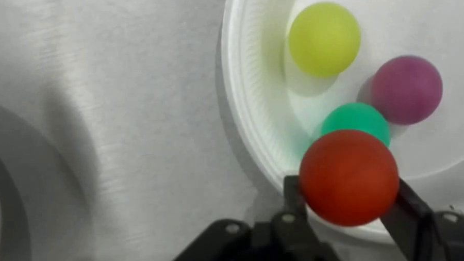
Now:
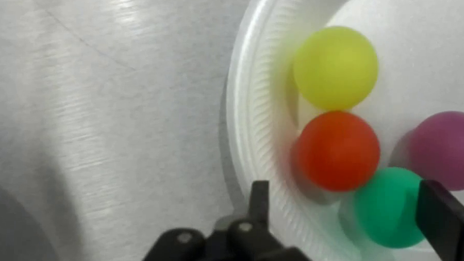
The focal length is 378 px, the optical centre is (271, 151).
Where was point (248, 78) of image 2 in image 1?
[239, 25]
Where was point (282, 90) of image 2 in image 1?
[269, 37]
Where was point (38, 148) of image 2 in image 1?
[58, 88]
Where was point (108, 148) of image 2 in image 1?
[119, 89]
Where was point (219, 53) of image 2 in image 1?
[214, 4]
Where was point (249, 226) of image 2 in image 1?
on the gripper
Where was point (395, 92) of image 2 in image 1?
[369, 40]
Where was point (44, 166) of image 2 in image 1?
[63, 104]
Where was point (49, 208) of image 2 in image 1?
[70, 140]
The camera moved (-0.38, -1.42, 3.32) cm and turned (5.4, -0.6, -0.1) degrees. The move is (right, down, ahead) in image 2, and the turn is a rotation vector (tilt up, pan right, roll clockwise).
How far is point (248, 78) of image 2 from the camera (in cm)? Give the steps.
In image 1: (239, 25)
Lens distortion: small
Without the rotation = (239, 25) rotated by (-5.4, 0.6, 0.1) degrees = (244, 64)
Shift in y = 64 - 78 = -14 px
Pixels from centre = 64 - 151 = -87 px
Depth = (focal length × move down - pixels from centre × move ahead) / shift = (378 × (-1.42) - (-87) × 3.32) / (-14) = (-536.76 - (-288.84)) / (-14) = -247.92 / (-14) = 17.7 cm
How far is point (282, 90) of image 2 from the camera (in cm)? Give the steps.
In image 1: (269, 37)
Lens distortion: small
Without the rotation = (269, 37) rotated by (-5.4, 0.6, 0.1) degrees = (273, 75)
Shift in y = 75 - 90 = -15 px
Pixels from centre = 75 - 151 = -76 px
Depth = (focal length × move down - pixels from centre × move ahead) / shift = (378 × (-1.42) - (-76) × 3.32) / (-15) = (-536.76 - (-252.32)) / (-15) = -284.44 / (-15) = 19.0 cm
